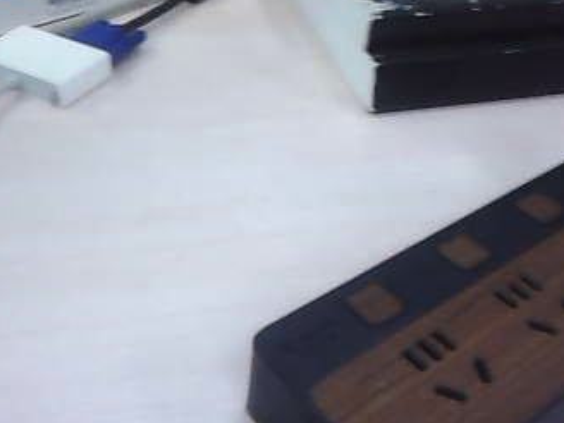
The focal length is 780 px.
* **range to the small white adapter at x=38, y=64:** 0.384 metres
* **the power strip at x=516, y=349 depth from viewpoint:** 0.232 metres
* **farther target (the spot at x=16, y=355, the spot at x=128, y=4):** the spot at x=128, y=4
